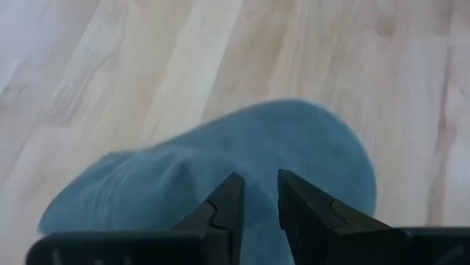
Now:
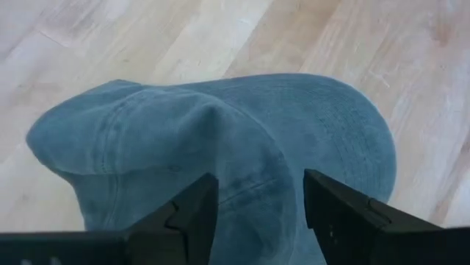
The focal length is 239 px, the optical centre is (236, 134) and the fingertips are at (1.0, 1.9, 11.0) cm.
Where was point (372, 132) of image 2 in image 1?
[338, 142]
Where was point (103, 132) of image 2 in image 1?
[99, 207]
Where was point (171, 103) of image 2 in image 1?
[151, 166]
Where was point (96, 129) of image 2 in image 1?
[93, 206]
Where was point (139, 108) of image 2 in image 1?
[125, 177]
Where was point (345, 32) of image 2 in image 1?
[298, 54]
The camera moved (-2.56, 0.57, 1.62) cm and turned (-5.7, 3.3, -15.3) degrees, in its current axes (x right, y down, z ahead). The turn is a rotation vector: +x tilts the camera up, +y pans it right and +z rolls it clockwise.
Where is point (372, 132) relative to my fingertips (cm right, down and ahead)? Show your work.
In image 1: (338, 142)
Lens distortion: small
Corrected for the turn = (338, 142) rotated by (5.7, -3.3, 15.3) degrees = (319, 143)
Parallax in x = 319 − 372 = -53 px
Pixels from centre = 319 − 236 = 83 px
Depth = (focal length × move right − pixels from centre × move ahead) / parallax = (239 × (-2.56) − 83 × 1.62) / (-53) = (-611.84 − 134.46) / (-53) = -746.3 / (-53) = 14.1 cm
Right of the camera = (x − centre x) × depth / focal length = (372 − 236) × 14.1 / 239 = 8.0 cm
Down from the camera = (y − centre y) × depth / focal length = (132 − 134) × 14.1 / 239 = -0.1 cm
Offset = (right, down, depth) − fingertips = (8.0, -0.1, 14.1) − (1.0, 1.9, 11.0) = (7.0, -2.0, 3.1) cm
If I closed now, would that point be between the fingertips? no
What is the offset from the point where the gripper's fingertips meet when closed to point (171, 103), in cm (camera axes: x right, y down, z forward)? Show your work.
In image 1: (151, 166)
Lens distortion: small
Corrected for the turn = (151, 166) rotated by (5.7, -3.3, 15.3) degrees = (133, 117)
Parallax in x = 133 − 171 = -38 px
Pixels from centre = 133 − 236 = -103 px
Depth = (focal length × move right − pixels from centre × move ahead) / parallax = (239 × (-2.56) − (-103) × 1.62) / (-38) = (-611.84 − (-166.86)) / (-38) = -444.98 / (-38) = 11.7 cm
Right of the camera = (x − centre x) × depth / focal length = (171 − 236) × 11.7 / 239 = -3.2 cm
Down from the camera = (y − centre y) × depth / focal length = (103 − 134) × 11.7 / 239 = -1.5 cm
Offset = (right, down, depth) − fingertips = (-3.2, -1.5, 11.7) − (1.0, 1.9, 11.0) = (-4.2, -3.4, 0.7) cm
If I closed now, would that point be between the fingertips? no
